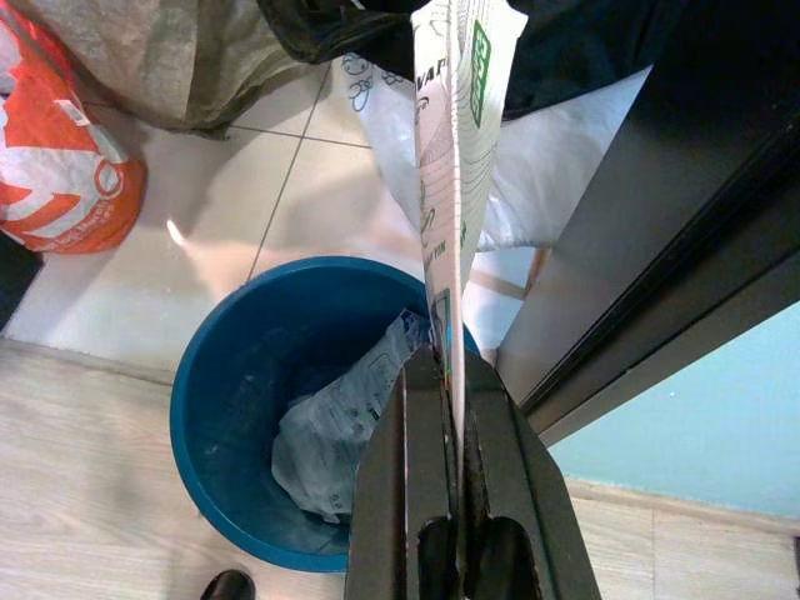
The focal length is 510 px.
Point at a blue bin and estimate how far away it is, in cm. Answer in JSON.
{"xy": [290, 330], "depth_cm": 60.8}
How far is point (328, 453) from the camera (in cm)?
70.4
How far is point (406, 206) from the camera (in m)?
0.674
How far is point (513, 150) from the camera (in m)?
0.528
